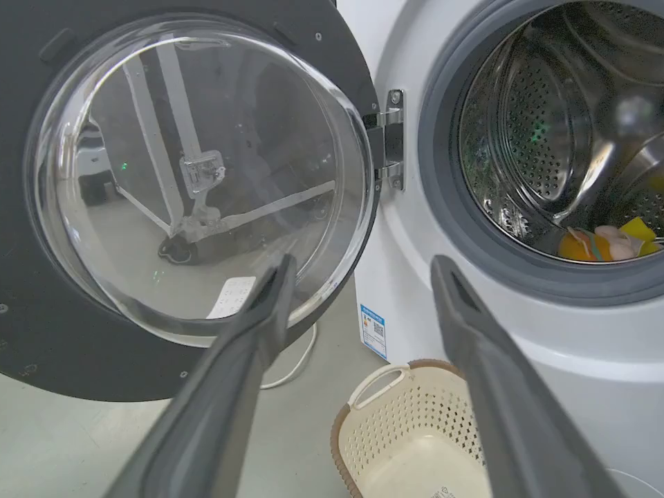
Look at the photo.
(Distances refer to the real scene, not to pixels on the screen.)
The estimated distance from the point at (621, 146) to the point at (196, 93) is 69.7 centimeters.
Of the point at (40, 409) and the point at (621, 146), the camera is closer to the point at (621, 146).
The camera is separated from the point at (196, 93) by 33.9 centimeters.
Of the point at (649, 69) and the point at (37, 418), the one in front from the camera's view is the point at (649, 69).
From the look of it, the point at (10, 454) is 65.6 centimeters from the camera.
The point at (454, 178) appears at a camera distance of 47.4 centimeters.
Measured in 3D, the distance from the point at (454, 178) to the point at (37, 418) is 96.0 centimeters.
